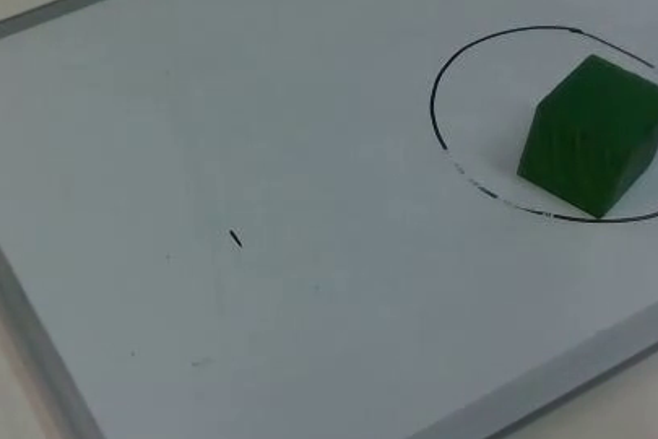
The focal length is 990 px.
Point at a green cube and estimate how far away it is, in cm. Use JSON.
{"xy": [593, 135], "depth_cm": 47.0}
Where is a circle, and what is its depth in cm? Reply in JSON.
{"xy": [434, 109], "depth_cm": 55.6}
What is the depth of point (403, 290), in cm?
47.7
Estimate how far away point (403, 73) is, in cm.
57.8
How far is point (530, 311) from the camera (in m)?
0.466
